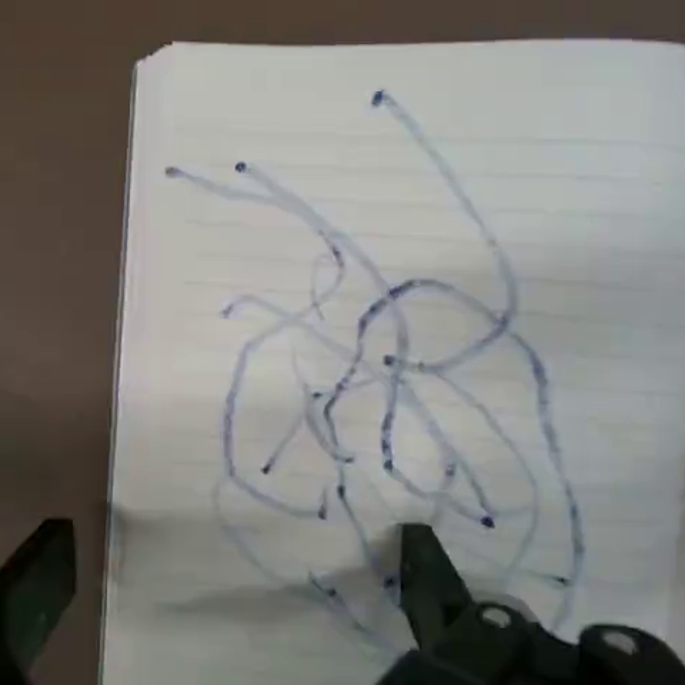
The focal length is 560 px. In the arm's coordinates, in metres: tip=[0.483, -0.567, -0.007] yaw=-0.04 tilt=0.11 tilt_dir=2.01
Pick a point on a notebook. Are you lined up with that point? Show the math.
Notebook: at (417, 267)
Spot straight below the gripper: (240, 530)
Error right in the picture ≈ 0.046 m
Error up in the picture ≈ 0.071 m
Picture right, in the arm's axes = (cos(yaw), sin(yaw)) = (cos(-0.04), sin(-0.04)) = (0.999, -0.040)
Picture up, in the arm's axes = (-sin(yaw), cos(yaw)) = (0.040, 0.999)
Move = error right × picture right + error up × picture up = 0.046 × (0.999, -0.040) + 0.071 × (0.040, 0.999) = (0.049, 0.069) m
New position = tip + move = (0.483, -0.567) + (0.049, 0.069) = (0.532, -0.498) m
Length of the move = √(0.049² + 0.069²) = 0.085 m
Lined up (within 0.02 m)? 0.085 ≥ 0.02, so no
